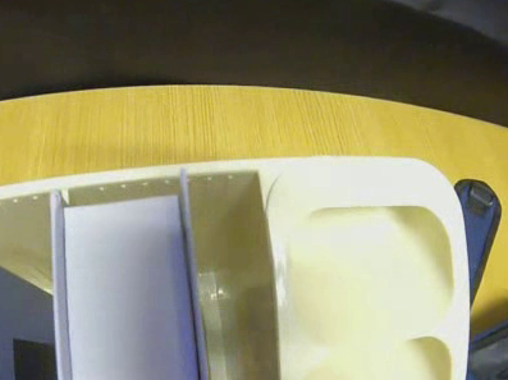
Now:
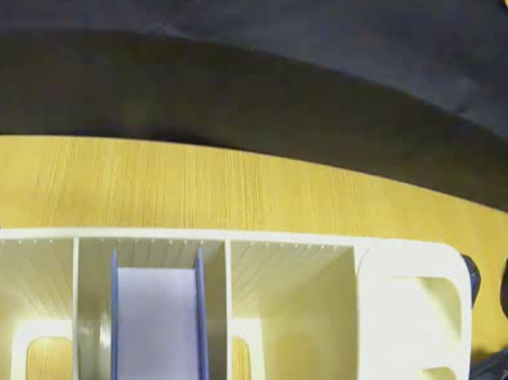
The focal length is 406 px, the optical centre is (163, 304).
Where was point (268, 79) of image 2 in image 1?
[182, 0]
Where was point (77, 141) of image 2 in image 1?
[8, 105]
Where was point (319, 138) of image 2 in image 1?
[273, 58]
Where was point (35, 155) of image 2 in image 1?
out of view
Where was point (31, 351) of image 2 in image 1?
out of view
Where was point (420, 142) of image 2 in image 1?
[398, 50]
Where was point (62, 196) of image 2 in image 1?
out of view
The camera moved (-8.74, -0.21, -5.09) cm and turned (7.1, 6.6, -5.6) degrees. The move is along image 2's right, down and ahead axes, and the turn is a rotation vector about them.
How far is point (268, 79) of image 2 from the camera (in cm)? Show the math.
In image 1: (182, 0)
Lens distortion: too large to triangulate
Depth ≈ 32.0 cm
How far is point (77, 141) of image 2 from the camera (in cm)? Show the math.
In image 1: (8, 105)
Lens distortion: too large to triangulate
Depth ≈ 42.2 cm
